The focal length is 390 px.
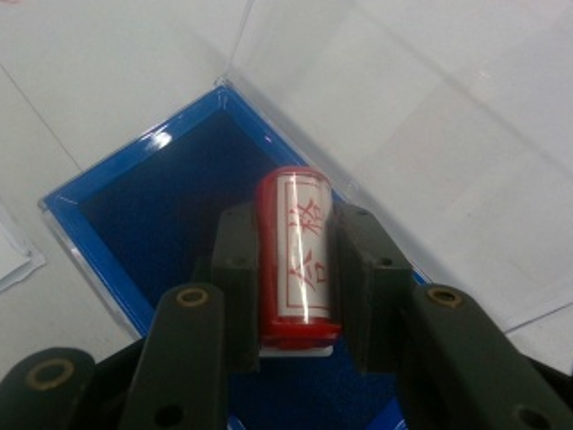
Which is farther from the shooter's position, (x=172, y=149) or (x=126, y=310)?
(x=172, y=149)

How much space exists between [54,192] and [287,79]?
0.365 ft

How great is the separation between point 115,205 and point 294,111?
0.088 m

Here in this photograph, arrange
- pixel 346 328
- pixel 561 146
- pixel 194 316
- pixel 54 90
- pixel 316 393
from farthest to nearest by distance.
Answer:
pixel 561 146
pixel 54 90
pixel 316 393
pixel 346 328
pixel 194 316

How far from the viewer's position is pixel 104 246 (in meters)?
0.126

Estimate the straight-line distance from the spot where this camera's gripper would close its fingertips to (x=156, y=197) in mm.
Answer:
54

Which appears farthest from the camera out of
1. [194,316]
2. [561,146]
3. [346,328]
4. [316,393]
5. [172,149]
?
[561,146]

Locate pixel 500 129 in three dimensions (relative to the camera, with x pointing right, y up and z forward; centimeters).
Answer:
(9.8, 3.9, 18.5)

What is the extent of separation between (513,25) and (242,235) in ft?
0.688

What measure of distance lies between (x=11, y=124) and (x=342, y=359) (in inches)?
6.35

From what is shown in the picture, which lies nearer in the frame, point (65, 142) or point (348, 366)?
point (348, 366)

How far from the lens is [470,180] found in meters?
0.173

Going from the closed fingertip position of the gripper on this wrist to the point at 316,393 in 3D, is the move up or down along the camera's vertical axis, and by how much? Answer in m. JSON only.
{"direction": "down", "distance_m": 0.048}

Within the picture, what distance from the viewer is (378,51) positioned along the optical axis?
0.641 ft

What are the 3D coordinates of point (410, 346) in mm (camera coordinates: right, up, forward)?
(23, -24, 73)

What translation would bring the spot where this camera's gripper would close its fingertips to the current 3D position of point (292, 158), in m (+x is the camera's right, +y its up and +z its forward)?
(0.001, 0.027, 0.034)

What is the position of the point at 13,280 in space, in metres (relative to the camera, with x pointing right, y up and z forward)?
(-0.097, -0.023, 0.131)

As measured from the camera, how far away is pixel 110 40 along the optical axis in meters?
0.179

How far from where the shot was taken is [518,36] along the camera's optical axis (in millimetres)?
212

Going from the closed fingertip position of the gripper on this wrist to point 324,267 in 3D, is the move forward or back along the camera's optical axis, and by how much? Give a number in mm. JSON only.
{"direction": "back", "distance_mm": 22}

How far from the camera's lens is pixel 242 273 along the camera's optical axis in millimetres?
75

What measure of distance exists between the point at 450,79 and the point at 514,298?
0.344 feet

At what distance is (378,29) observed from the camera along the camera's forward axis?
201mm

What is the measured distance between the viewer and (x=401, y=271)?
0.246ft

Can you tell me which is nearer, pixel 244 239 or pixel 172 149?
pixel 244 239

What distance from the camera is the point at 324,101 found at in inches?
7.08
